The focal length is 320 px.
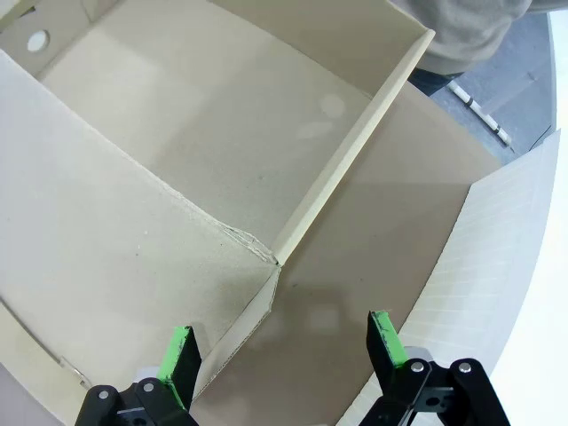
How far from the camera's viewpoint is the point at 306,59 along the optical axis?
1.010ft

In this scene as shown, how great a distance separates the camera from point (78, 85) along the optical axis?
264mm

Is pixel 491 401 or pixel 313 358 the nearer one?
pixel 491 401

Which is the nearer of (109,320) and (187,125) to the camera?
(109,320)

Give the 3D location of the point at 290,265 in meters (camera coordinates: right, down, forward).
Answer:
(0.005, 0.039, 0.266)

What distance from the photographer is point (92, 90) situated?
0.27 metres

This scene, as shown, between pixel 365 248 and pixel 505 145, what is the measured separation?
161.8 centimetres

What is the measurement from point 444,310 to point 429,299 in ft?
0.11

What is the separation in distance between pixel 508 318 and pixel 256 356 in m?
0.19

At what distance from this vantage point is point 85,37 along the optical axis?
0.28 m

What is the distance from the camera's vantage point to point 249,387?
241 millimetres

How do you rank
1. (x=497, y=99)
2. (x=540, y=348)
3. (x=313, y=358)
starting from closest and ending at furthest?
(x=540, y=348) → (x=313, y=358) → (x=497, y=99)

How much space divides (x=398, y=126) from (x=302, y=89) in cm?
10.6

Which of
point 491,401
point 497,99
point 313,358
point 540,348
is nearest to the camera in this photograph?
point 491,401

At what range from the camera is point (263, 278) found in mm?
140

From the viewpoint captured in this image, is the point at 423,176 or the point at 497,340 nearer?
the point at 497,340

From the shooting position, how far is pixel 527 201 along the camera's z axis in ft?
0.62

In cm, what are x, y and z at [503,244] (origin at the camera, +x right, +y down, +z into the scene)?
(15.8, 1.8, 19.4)

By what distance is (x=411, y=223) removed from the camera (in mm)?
291

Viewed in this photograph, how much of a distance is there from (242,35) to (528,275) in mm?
333

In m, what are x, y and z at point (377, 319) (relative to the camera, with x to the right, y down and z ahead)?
(0.037, 0.040, 0.120)

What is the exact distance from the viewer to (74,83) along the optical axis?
264 millimetres

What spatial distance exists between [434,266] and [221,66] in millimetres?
287
